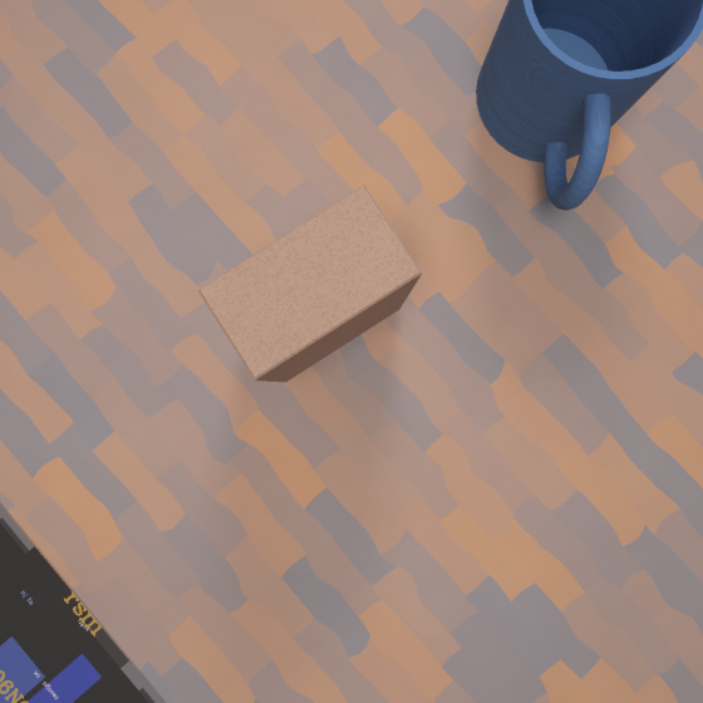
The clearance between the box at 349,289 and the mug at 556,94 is 0.078 meters.
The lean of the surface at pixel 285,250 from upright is 90°.
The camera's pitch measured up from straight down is 3°.
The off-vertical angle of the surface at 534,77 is 0°.
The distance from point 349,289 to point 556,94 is 0.124 meters.
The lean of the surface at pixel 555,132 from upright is 0°.
